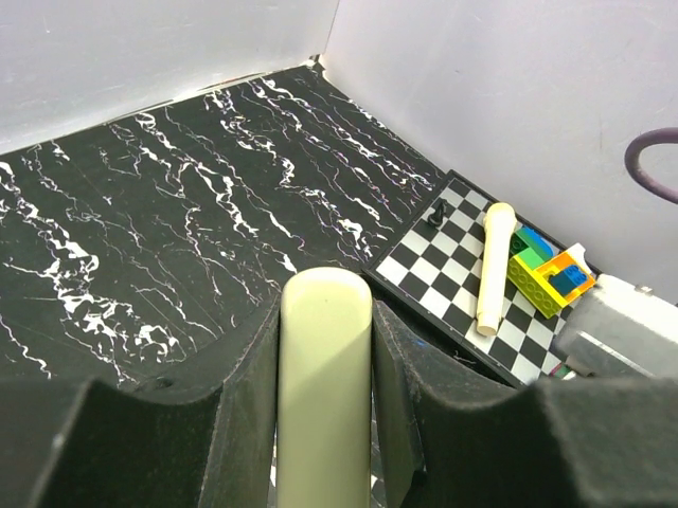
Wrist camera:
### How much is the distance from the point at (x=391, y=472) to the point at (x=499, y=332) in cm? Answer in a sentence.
They're about 51.3 cm apart.

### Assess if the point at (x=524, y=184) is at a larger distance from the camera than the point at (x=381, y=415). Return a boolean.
true

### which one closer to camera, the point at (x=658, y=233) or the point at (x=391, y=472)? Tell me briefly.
The point at (x=391, y=472), I think.

